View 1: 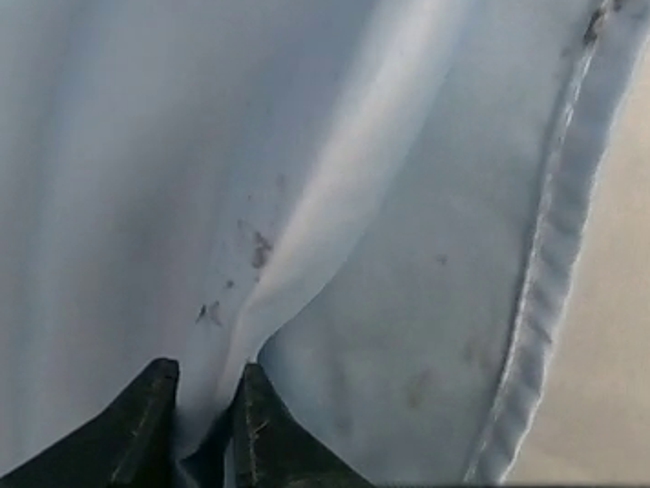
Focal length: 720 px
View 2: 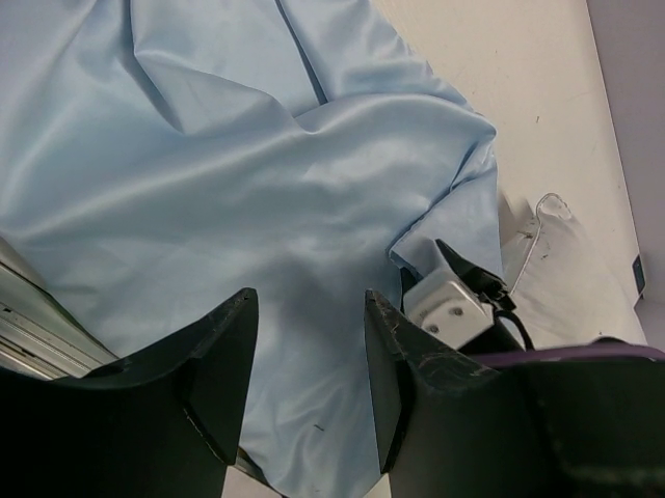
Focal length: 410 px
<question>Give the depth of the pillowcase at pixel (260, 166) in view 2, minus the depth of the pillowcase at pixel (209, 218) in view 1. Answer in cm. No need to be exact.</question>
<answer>23</answer>
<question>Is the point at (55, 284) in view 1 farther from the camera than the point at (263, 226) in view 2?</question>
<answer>nope</answer>
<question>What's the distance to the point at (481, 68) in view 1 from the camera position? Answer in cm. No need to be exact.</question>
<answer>10</answer>
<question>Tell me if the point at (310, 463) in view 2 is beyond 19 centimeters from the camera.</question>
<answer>yep</answer>
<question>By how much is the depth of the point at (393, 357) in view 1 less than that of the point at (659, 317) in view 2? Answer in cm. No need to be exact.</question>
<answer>78</answer>
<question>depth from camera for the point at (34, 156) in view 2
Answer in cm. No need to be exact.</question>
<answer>27</answer>
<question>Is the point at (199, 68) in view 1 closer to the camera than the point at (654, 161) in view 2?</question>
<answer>yep</answer>
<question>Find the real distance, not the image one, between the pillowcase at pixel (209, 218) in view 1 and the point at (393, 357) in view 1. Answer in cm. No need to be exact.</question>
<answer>4</answer>
